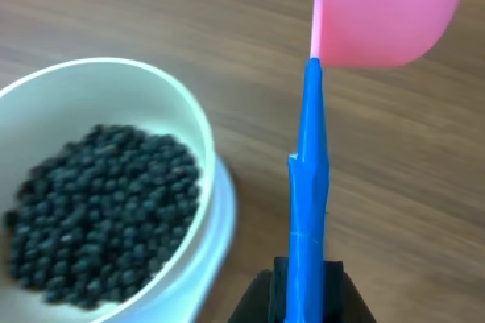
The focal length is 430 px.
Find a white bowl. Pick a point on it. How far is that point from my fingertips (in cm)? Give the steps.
Where the fingertips would meet: pixel (304, 291), depth ≈ 9.5 cm
White bowl: pixel (82, 94), depth ≈ 29.6 cm
Forward = object depth − fingertip depth = 29.6 − 9.5 = 20.1 cm
Right of the fingertips ≈ -15.5 cm
Down from the fingertips ≈ -6.3 cm
Distance = √(forward² + right² + down²) = √(20.1² + (-15.5)² + (-6.3)²) = 26.2 cm
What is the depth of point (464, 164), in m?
0.338
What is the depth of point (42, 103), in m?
0.292
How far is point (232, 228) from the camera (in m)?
0.309
